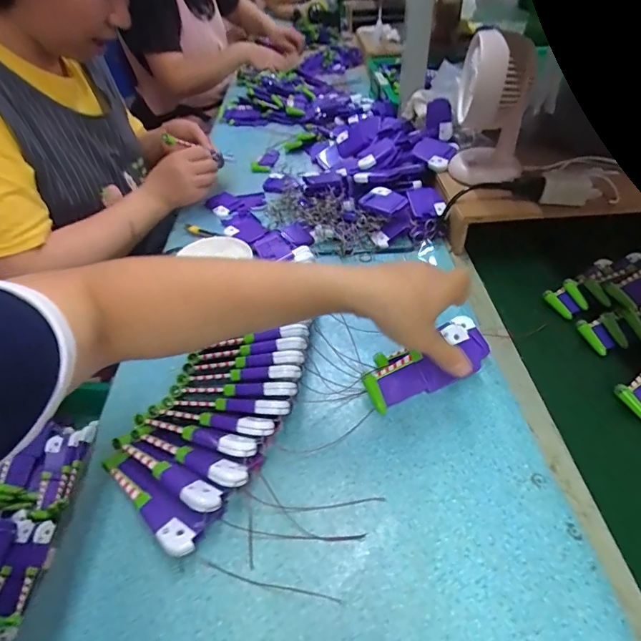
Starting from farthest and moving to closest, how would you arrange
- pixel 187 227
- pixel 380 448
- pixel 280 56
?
pixel 280 56
pixel 187 227
pixel 380 448

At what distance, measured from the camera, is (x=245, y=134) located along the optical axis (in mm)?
1087

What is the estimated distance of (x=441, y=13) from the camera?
1.566 m

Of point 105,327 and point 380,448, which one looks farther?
point 380,448

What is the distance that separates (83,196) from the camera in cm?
69.2

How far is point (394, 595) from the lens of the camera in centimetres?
30.7

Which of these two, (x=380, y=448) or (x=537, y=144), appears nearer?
(x=380, y=448)

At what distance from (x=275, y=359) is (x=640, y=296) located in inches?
16.90

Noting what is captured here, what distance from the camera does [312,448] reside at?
15.59 inches

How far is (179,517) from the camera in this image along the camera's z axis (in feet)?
1.096

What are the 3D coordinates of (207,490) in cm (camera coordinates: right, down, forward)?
(-8.9, 13.4, 33.8)

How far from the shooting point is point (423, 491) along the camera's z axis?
36.1 cm

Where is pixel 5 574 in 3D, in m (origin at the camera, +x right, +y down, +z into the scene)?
(-0.422, 0.340, 0.572)

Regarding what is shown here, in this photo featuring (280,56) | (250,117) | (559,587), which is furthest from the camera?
(280,56)

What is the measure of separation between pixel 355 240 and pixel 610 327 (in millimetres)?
338

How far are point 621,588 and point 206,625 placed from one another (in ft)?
0.972

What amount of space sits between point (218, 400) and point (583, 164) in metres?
0.561

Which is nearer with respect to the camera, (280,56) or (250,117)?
(250,117)

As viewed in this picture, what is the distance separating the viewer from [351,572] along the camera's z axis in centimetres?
31.9

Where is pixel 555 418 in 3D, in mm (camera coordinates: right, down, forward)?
(227, 95, 413)

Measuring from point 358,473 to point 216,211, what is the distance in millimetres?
529

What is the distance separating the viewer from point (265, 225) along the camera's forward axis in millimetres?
687

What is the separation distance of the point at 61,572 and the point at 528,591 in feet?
1.154
